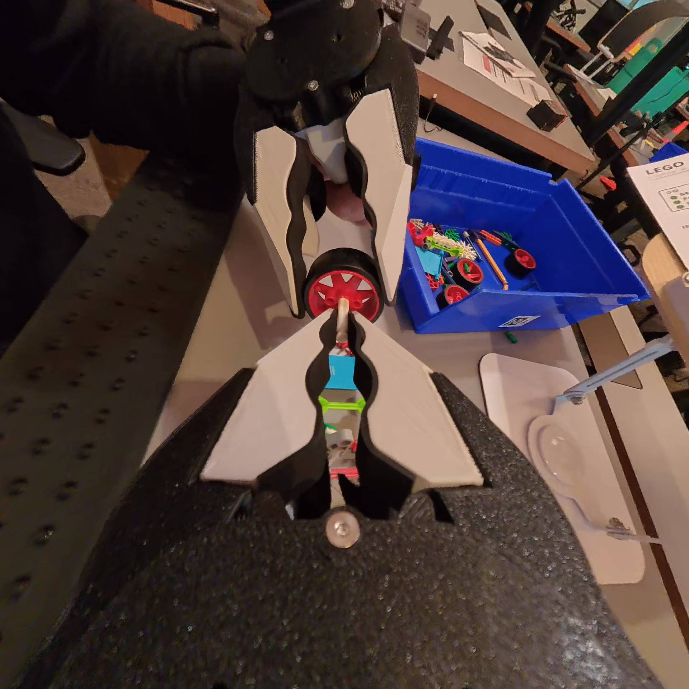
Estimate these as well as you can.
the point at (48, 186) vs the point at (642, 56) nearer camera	The point at (48, 186).
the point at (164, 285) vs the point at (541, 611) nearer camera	The point at (541, 611).
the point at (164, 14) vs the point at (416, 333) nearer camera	The point at (416, 333).
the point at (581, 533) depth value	287 millimeters.
